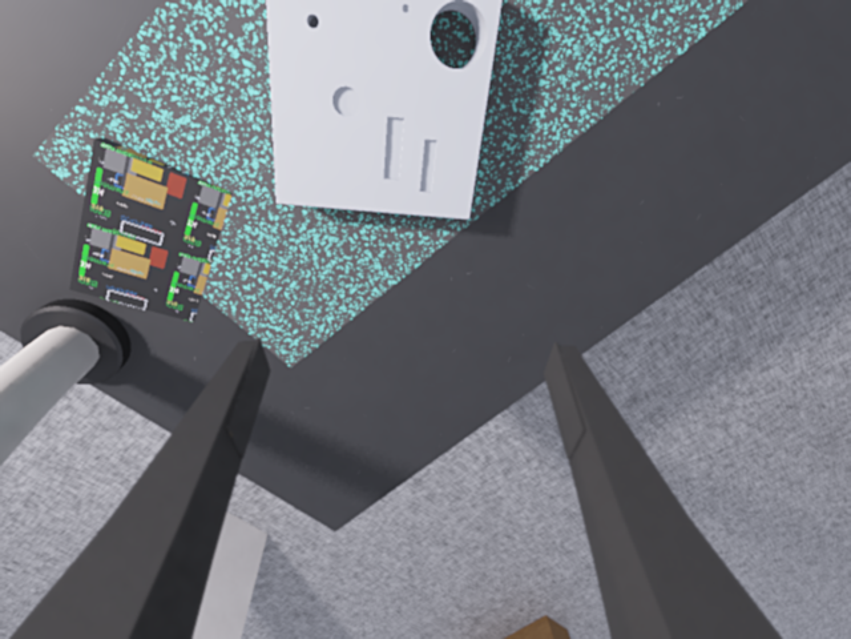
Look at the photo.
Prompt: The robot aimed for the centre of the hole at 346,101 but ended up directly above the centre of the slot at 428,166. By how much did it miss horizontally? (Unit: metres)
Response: 0.079

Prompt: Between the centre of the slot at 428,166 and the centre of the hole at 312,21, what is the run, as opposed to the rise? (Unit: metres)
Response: 0.128

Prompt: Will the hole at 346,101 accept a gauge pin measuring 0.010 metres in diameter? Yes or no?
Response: yes

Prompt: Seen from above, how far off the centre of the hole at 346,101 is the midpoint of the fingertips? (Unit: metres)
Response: 0.073

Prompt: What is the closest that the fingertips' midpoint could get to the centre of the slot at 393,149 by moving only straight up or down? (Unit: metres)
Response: 0.032

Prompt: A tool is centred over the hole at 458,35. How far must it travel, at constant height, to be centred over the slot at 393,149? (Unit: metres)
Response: 0.092

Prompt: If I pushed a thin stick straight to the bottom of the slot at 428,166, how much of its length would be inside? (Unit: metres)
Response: 0.005

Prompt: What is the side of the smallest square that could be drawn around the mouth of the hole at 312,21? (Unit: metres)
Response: 0.009

